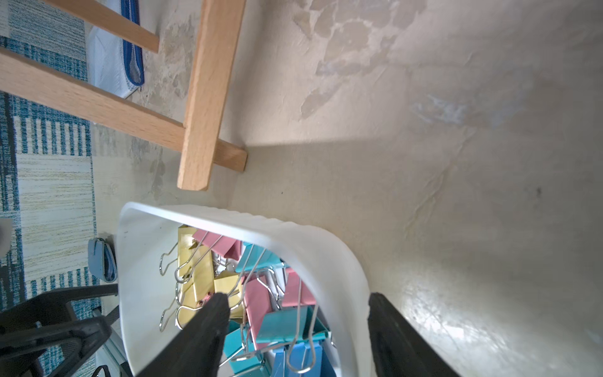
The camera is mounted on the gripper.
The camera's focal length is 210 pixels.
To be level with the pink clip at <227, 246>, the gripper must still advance 0.076 m.
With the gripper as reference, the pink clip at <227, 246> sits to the left.
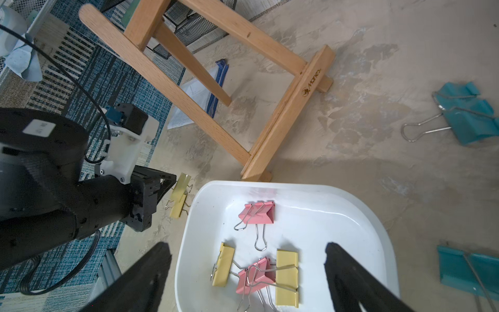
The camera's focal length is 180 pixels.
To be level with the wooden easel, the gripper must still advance 0.155 m.
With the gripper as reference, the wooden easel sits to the left.
